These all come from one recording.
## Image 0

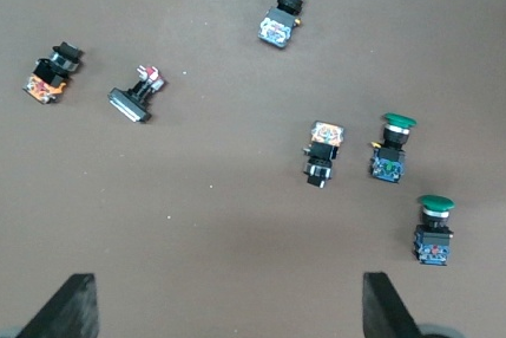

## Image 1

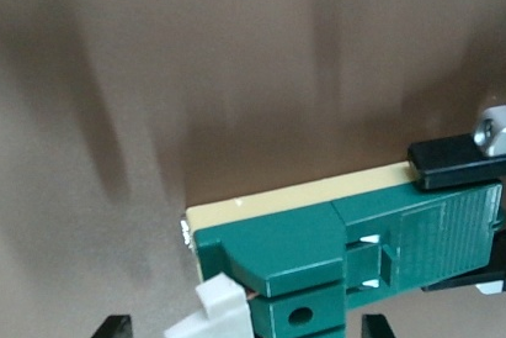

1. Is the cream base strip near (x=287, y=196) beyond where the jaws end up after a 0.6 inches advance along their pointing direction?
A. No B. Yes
B.
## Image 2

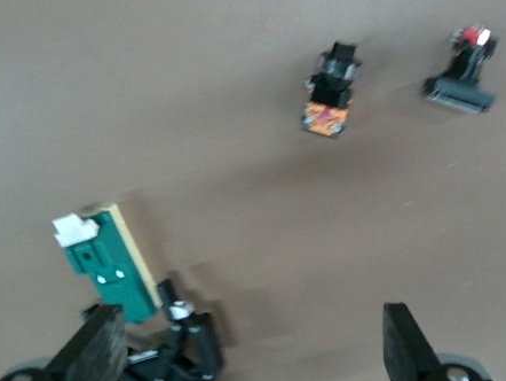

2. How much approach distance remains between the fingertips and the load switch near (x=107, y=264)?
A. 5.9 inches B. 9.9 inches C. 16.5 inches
B.
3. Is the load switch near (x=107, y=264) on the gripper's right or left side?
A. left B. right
A.
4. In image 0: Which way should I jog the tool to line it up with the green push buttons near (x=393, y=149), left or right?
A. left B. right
B.
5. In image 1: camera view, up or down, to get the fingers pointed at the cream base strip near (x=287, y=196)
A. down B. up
B.
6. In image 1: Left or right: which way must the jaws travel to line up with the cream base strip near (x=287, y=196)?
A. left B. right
B.
